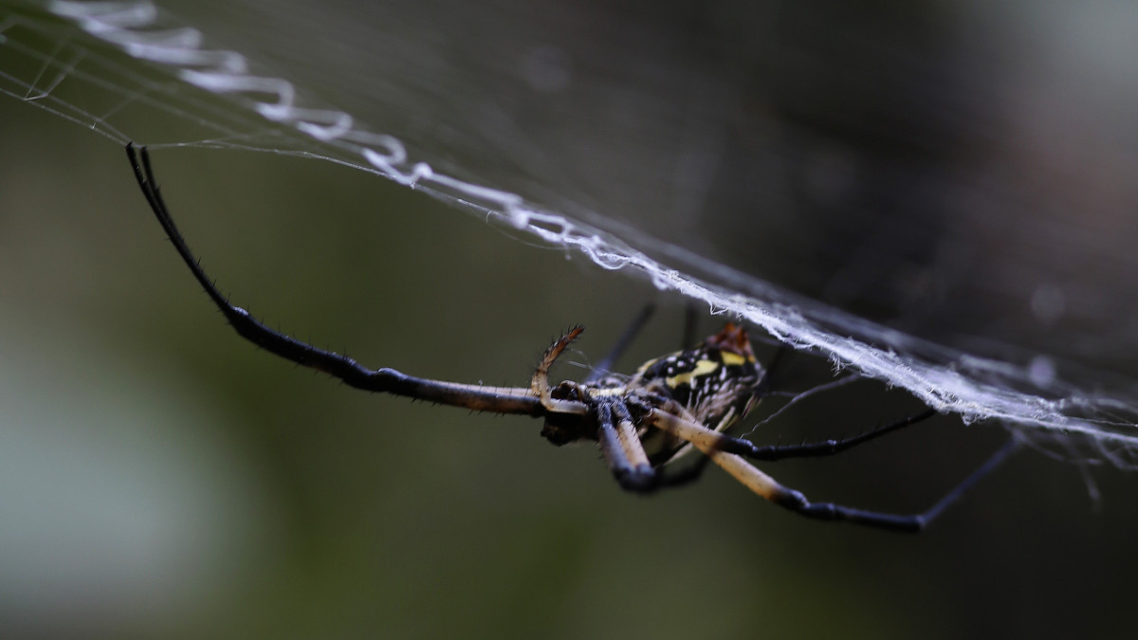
As the crow flies, the spider seen at <611, 403> to the spot at pixel <89, 498> is 7 cm.
The spot at pixel <104, 530> is at a depth of 9 cm.
The spider is at a depth of 6 cm.
The range from the camera to the spot at pixel <82, 545> is 9 cm.
The camera sees the spot at pixel <31, 519> at a depth of 8 cm.
The spot at pixel <89, 498> is at a depth of 9 cm.
